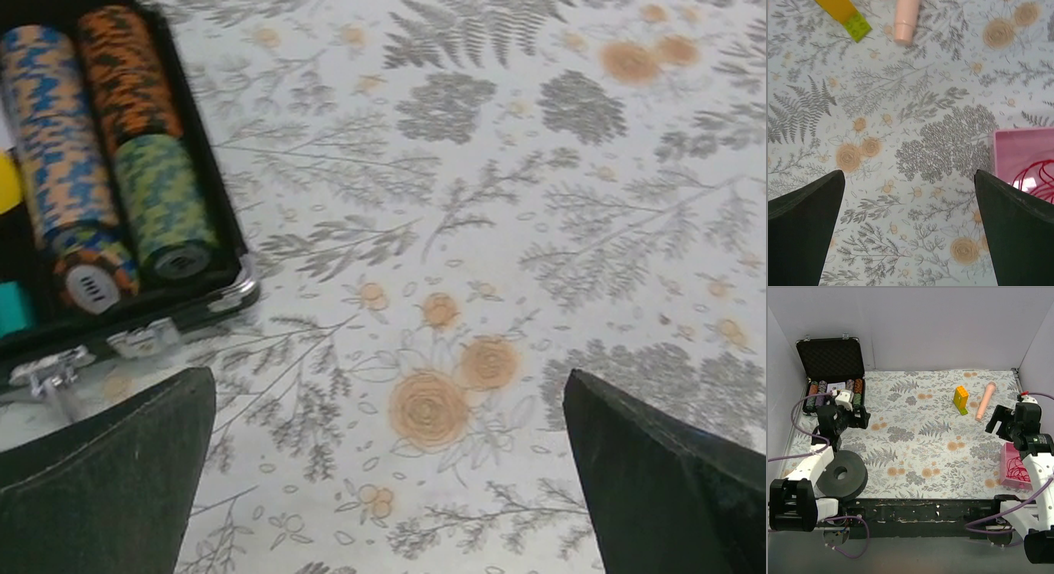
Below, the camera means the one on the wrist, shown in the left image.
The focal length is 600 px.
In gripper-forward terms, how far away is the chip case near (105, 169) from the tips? Around 17.1 centimetres forward.
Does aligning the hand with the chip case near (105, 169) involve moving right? No.
